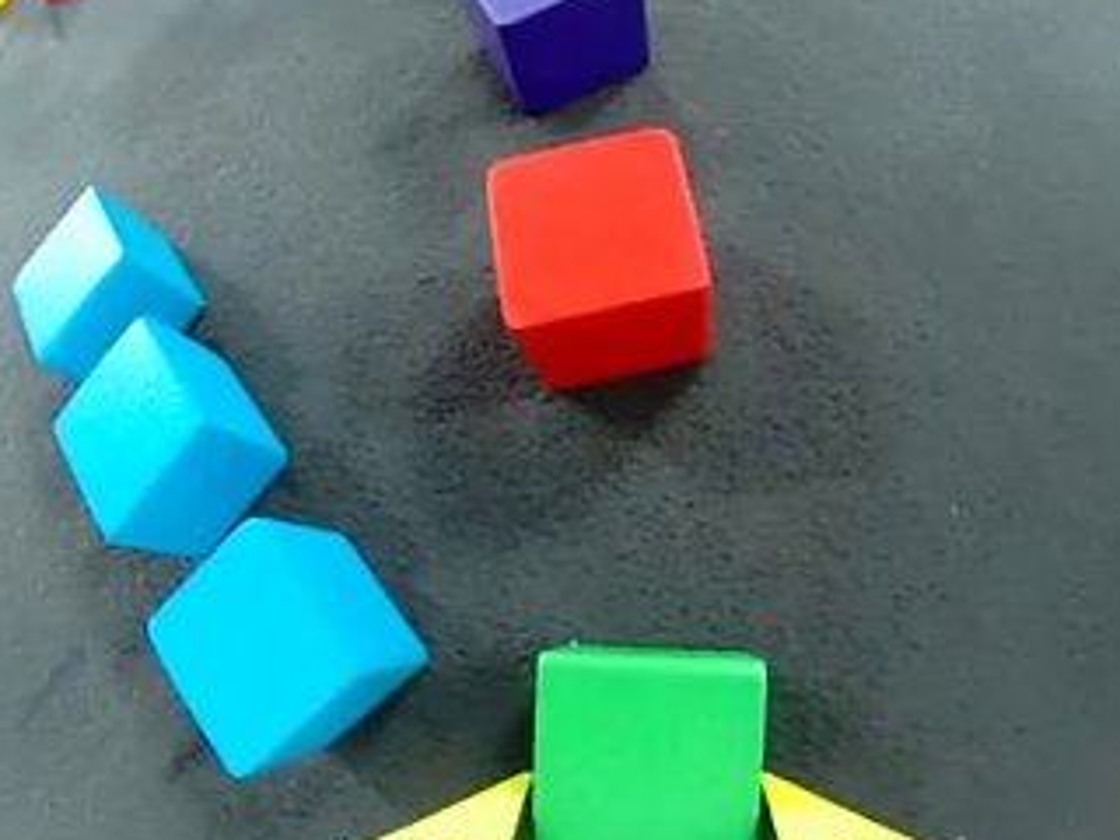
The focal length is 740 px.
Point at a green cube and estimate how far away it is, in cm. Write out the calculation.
Pixel: (652, 757)
Edge pixels: (534, 756), (765, 766)
Apparent size = sqrt((765 - 534)^2 + (766 - 756)^2) = 231 px
Physical size: about 3.0 cm
Depth = focal length * physical size / apparent size = 740 * 3.0 / 231 = 9.6 cm
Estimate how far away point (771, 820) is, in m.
0.089
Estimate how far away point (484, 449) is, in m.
0.130
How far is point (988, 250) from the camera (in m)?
0.130
